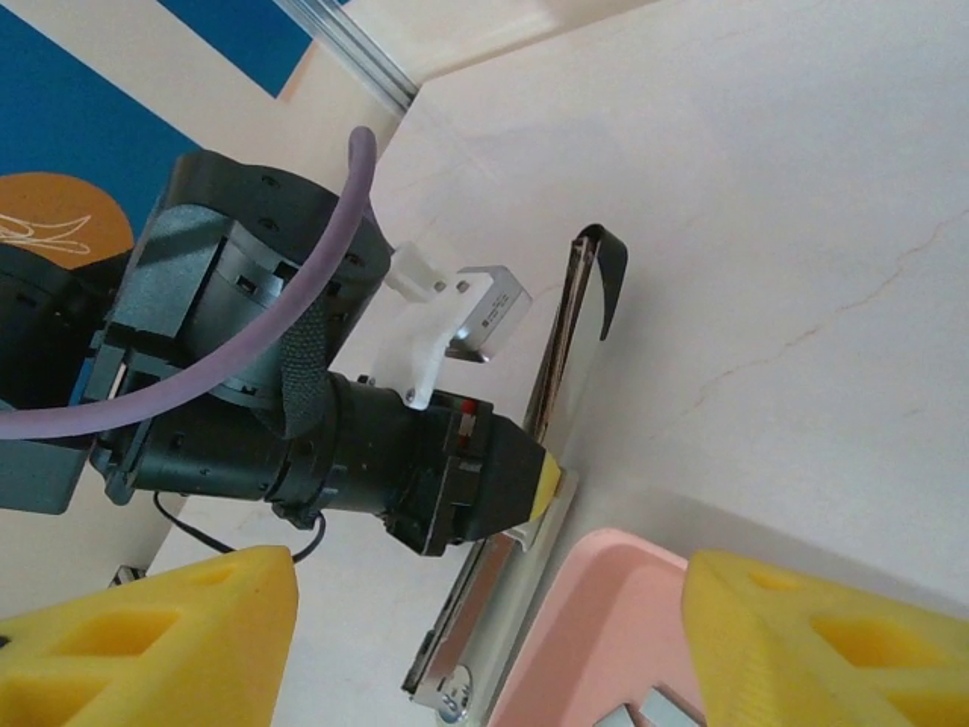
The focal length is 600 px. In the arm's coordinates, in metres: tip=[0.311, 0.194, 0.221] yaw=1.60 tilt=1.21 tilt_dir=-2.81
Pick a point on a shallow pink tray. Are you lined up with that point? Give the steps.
Shallow pink tray: at (607, 639)
Where the gripper would land if lowered vertically: (834, 708)
Offset right in the image ≈ -0.091 m
Offset up in the image ≈ 0.036 m
Image right, in the arm's axes = (cos(yaw), sin(yaw)) = (cos(1.60), sin(1.60)) = (-0.029, 1.000)
Image up, in the arm's axes = (-sin(yaw), cos(yaw)) = (-1.000, -0.029)
Move = offset right · image right + offset up · image up = -0.091 · (-0.029, 1.000) + 0.036 · (-1.000, -0.029) = (-0.033, -0.092) m
Target = tip + move = (0.311, 0.194) + (-0.033, -0.092) = (0.278, 0.102) m
Length of the move = √((-0.033)² + (-0.092)²) = 0.098 m
Lined up (within 0.02 m)? 0.098 ≥ 0.02, so no
